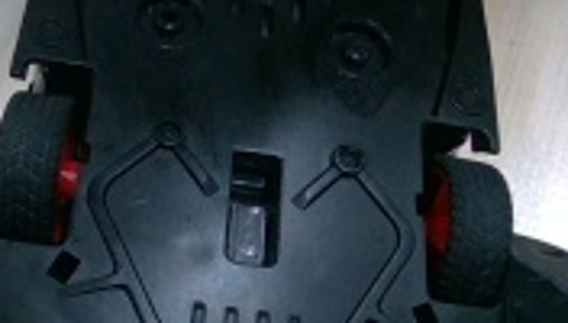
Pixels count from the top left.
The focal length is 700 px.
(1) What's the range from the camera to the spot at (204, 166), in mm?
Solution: roughly 80mm
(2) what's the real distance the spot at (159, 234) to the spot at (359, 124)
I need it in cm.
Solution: roughly 3cm
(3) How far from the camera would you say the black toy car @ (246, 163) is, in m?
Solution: roughly 0.08m
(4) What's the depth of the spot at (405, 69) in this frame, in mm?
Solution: roughly 90mm
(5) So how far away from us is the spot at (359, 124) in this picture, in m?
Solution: roughly 0.09m
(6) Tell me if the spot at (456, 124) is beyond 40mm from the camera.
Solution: yes
